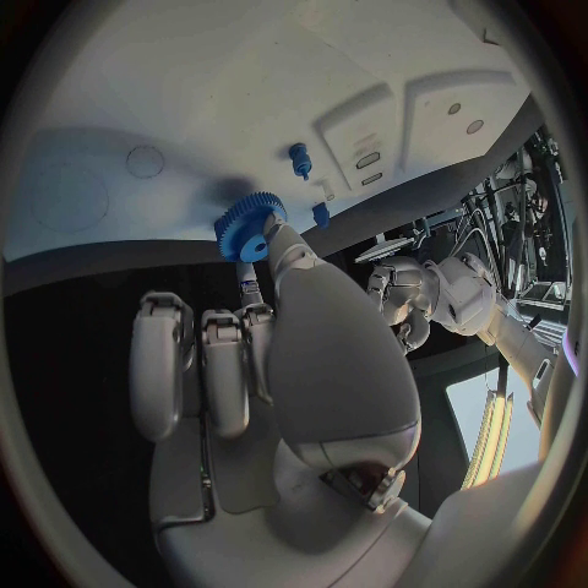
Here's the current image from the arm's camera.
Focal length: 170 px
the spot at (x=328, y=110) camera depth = 8 centimetres
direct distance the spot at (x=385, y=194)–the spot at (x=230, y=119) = 24 centimetres
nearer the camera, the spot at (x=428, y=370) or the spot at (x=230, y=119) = the spot at (x=230, y=119)
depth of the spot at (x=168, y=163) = 7 centimetres
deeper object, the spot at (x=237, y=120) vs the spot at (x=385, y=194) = the spot at (x=385, y=194)
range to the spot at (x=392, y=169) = 14 centimetres
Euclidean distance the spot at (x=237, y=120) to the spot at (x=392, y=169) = 16 centimetres
